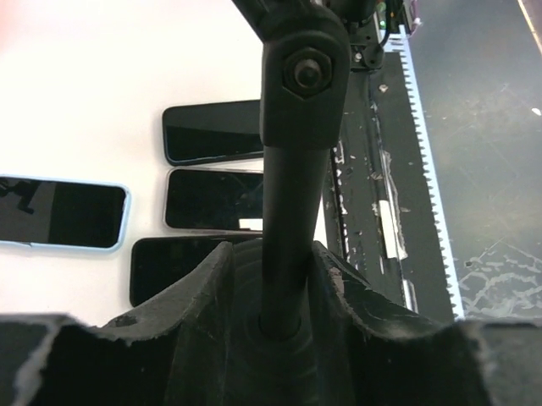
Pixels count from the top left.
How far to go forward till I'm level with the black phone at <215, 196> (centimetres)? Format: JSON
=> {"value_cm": 18.8}
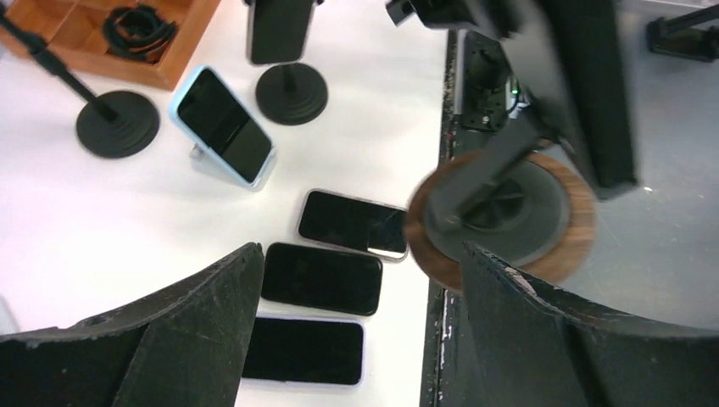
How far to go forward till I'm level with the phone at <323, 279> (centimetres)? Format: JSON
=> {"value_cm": 14.0}
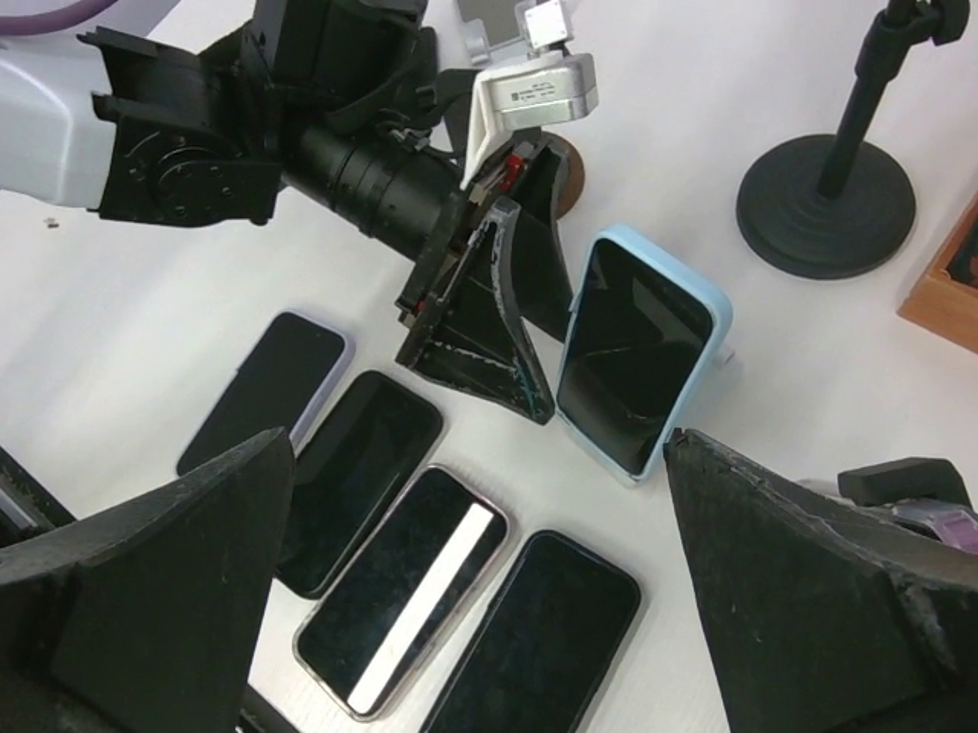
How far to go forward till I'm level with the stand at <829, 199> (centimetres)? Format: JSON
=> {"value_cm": 28.6}
